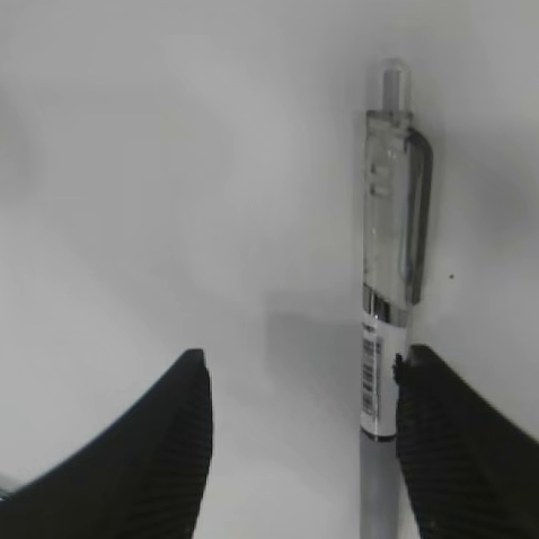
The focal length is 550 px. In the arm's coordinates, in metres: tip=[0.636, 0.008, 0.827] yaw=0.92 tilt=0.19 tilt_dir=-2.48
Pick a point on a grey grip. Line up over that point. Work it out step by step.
Grey grip: at (379, 488)
Where the gripper would land: (320, 301)
Offset right in the picture ~ 0.018 m
Offset up in the picture ~ -0.049 m
Picture right, in the arm's axes = (cos(yaw), sin(yaw)) = (cos(0.92), sin(0.92)) = (0.606, 0.796)
Picture up, in the arm's axes = (-sin(yaw), cos(yaw)) = (-0.796, 0.606)
Move = offset right * picture right + offset up * picture up = 0.018 * (0.606, 0.796) + (-0.049) * (-0.796, 0.606) = (0.050, -0.015) m
Target = tip + move = (0.636, 0.008) + (0.050, -0.015) = (0.686, -0.007) m
Distance to move = sqrt(0.050**2 + (-0.015)**2) = 0.052 m
Lined up before moving (within 0.02 m)? 0.052 >= 0.02, so no
